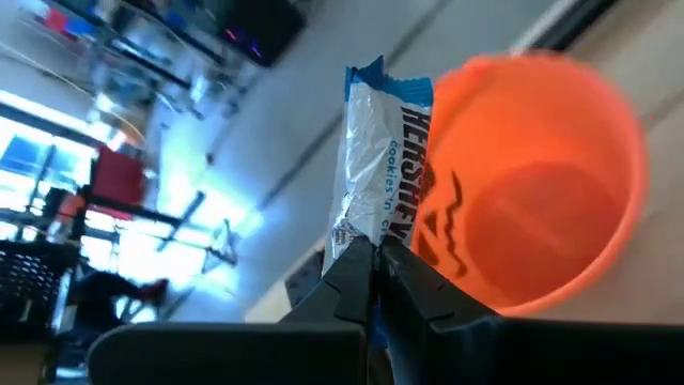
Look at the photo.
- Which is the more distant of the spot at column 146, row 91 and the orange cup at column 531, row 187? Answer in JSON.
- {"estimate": "spot at column 146, row 91"}
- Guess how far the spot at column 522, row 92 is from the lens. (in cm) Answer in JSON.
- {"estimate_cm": 20.7}
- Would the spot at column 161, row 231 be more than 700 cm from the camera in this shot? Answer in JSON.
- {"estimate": false}
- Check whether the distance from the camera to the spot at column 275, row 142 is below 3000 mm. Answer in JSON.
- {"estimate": true}
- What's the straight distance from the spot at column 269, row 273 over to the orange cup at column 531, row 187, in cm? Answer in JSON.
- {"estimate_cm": 178.7}
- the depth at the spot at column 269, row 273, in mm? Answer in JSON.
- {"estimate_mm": 1913}
